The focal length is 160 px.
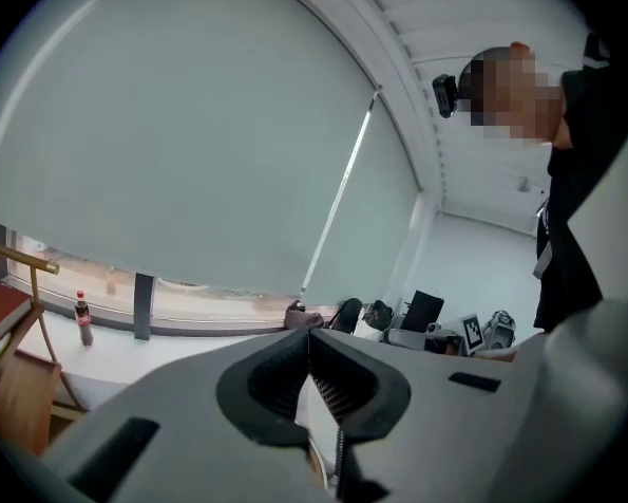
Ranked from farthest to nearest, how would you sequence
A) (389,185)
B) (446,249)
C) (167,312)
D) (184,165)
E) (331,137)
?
(446,249) > (389,185) > (331,137) > (167,312) > (184,165)

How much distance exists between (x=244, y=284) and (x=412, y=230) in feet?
7.943

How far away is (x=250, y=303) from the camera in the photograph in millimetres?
1040

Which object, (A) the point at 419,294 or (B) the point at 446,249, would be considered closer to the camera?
(A) the point at 419,294

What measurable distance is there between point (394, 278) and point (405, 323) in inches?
26.05

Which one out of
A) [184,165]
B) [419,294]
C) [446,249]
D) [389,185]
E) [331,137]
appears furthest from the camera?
[446,249]

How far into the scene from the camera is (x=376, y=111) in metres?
1.052

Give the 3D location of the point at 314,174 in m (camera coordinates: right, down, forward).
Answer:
(0.003, -0.417, 0.818)

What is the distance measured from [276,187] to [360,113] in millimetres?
919

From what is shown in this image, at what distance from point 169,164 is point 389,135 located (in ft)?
5.686

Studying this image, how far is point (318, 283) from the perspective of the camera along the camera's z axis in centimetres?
108.1

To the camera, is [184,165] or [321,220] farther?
[321,220]

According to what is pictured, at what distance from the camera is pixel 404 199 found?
185.8 centimetres

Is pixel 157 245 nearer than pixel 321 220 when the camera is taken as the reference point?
Yes

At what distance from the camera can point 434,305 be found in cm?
171.1

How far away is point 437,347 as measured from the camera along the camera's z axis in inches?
8.15

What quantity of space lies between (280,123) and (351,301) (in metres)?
1.308

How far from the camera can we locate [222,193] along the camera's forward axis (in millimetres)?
539

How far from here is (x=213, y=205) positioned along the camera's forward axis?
0.529 metres

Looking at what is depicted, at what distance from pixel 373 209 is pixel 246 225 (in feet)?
3.618

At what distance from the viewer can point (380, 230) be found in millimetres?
1549

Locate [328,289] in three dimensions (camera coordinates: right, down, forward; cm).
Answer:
(11.3, 28.4, 118.5)

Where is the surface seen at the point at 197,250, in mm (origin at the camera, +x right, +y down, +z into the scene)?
(-444, -2, 525)
